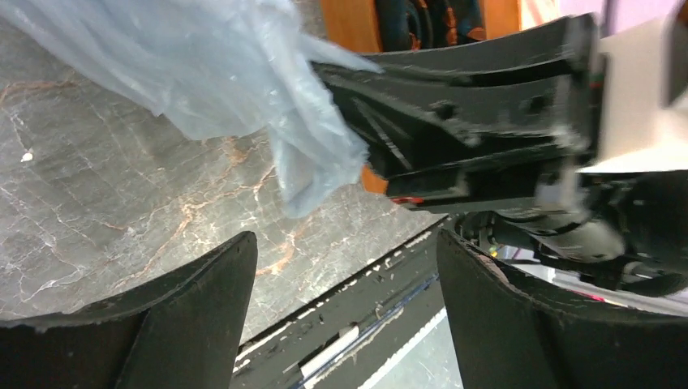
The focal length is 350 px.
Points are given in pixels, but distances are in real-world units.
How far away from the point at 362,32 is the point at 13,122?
20.6cm

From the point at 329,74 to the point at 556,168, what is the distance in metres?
0.10

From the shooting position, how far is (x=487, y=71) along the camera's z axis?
5.33 inches

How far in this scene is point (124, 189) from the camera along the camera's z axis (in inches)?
7.67

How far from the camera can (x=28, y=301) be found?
172 mm

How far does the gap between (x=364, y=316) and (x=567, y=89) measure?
28.5 cm

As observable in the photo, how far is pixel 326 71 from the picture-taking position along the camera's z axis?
15.3 centimetres

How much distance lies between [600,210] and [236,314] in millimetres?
176

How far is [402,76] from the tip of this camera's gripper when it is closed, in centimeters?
7.4

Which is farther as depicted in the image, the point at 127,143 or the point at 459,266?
the point at 127,143

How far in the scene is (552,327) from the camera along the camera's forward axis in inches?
2.51

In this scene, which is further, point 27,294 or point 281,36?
point 27,294

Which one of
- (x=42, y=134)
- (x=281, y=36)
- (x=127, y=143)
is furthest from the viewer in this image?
(x=127, y=143)

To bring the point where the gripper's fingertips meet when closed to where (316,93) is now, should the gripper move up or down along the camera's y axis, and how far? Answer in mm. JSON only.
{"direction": "up", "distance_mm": 62}

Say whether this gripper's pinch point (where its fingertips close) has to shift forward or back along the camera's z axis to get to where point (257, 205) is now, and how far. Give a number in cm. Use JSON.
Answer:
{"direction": "forward", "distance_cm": 10.4}

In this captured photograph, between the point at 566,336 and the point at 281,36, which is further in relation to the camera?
the point at 281,36

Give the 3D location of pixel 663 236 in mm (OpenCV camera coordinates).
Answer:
(140, 18, 154)

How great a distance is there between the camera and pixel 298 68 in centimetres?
14.6

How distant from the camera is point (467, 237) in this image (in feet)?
1.50

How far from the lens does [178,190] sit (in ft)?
0.70

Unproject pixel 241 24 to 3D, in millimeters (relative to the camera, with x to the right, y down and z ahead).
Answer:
(-41, -64, 131)

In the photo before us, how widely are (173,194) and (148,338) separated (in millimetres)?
163

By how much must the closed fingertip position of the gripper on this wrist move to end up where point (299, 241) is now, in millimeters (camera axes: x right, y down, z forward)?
(-38, 19, 134)

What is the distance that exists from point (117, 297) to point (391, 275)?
12.24 inches

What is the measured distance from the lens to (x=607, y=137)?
0.12 m

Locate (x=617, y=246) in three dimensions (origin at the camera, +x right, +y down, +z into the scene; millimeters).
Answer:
(149, 28, 192)

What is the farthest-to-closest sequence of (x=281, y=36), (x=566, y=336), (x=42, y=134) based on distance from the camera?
(x=42, y=134) > (x=281, y=36) > (x=566, y=336)
